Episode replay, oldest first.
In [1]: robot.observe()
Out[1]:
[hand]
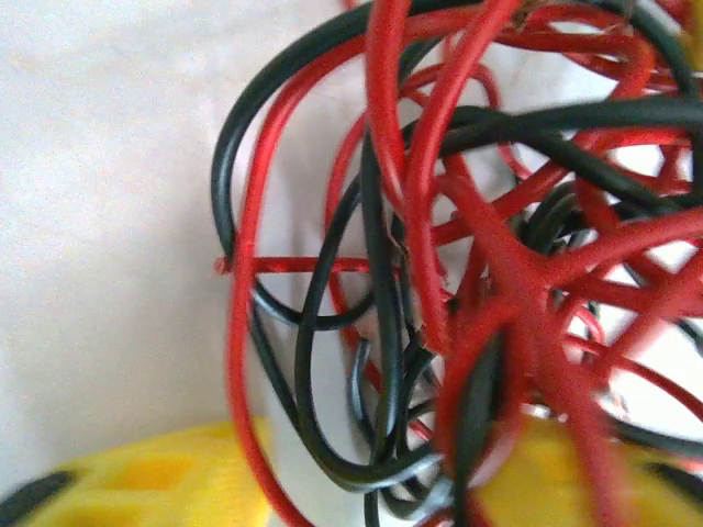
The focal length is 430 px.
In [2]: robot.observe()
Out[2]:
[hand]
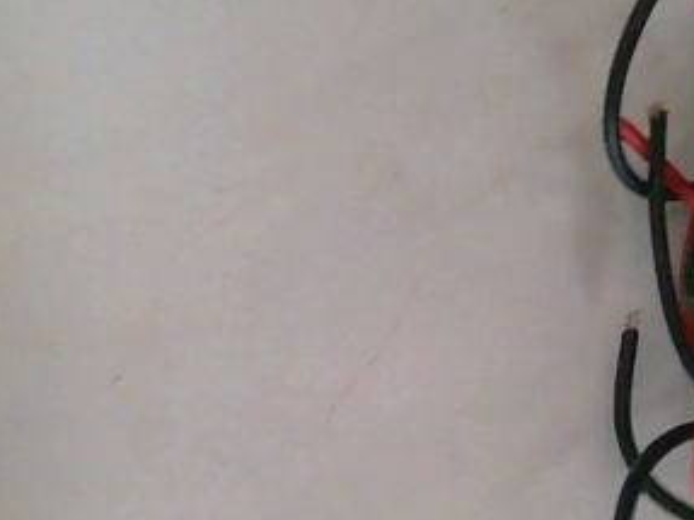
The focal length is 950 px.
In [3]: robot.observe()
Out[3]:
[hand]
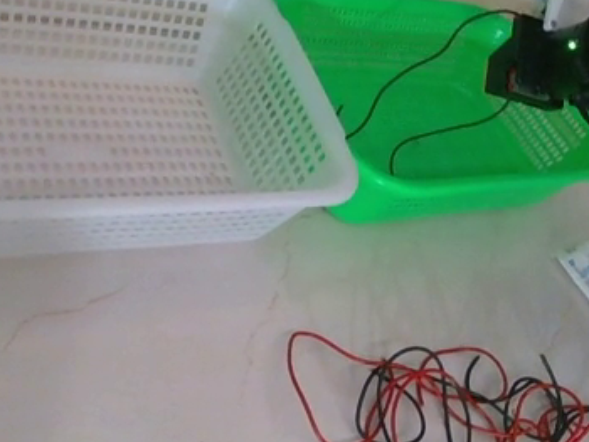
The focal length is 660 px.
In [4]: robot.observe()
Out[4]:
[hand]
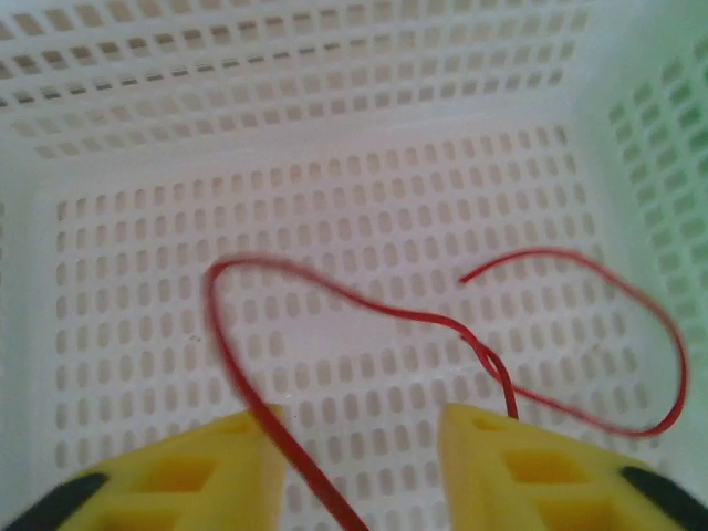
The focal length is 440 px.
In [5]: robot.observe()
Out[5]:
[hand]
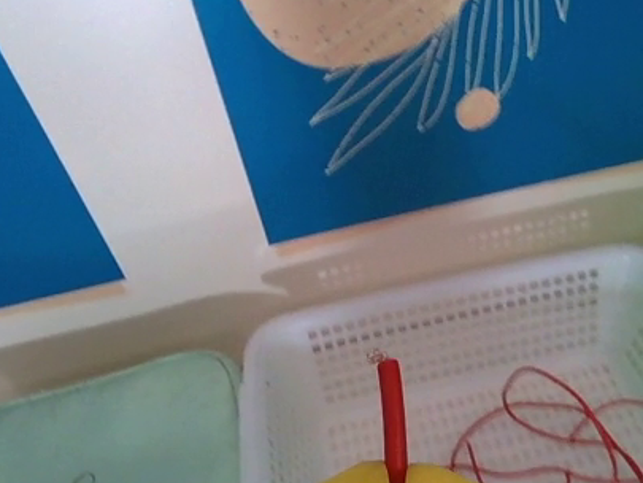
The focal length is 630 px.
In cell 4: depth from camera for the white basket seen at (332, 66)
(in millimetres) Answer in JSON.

{"result_mm": 185}

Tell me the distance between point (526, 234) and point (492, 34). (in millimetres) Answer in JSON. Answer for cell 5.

{"result_mm": 204}

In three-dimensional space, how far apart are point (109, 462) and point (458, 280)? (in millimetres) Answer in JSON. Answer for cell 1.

{"result_mm": 87}

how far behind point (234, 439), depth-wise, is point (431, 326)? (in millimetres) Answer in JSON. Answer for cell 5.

{"result_mm": 74}

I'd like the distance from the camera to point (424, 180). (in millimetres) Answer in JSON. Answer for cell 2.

{"result_mm": 201}

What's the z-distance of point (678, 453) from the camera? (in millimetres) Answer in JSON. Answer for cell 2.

{"result_mm": 172}

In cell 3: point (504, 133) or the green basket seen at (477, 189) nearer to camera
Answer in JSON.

{"result": "green basket seen at (477, 189)"}

